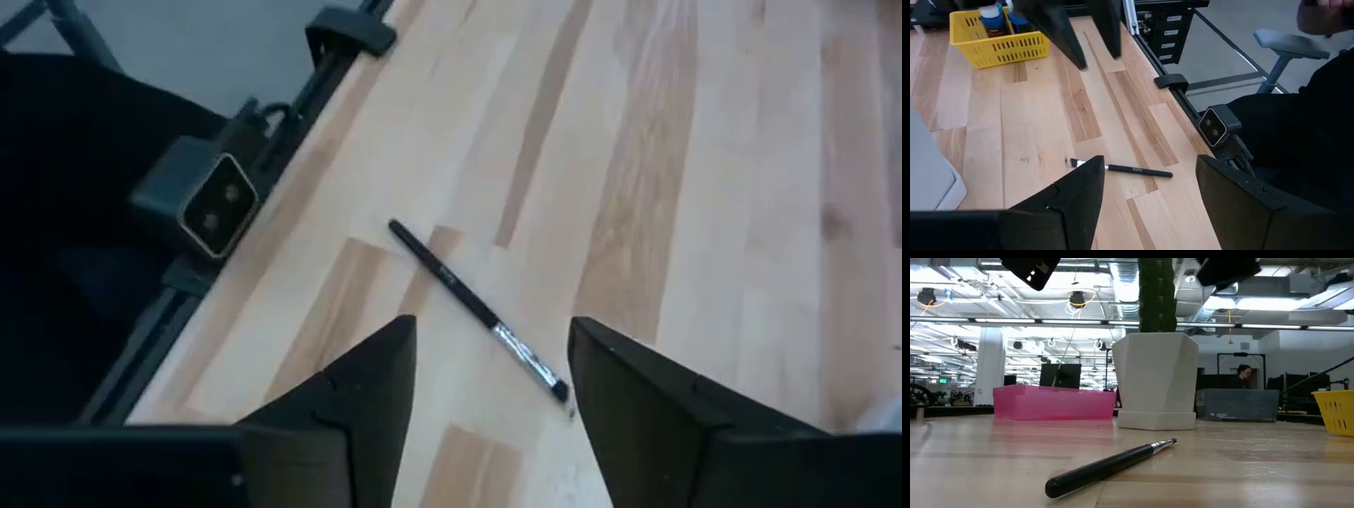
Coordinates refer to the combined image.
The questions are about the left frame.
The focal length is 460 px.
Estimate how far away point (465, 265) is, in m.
0.259
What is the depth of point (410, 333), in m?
0.097
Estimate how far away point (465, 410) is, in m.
0.225
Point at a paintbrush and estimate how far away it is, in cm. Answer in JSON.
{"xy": [460, 288], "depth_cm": 24.8}
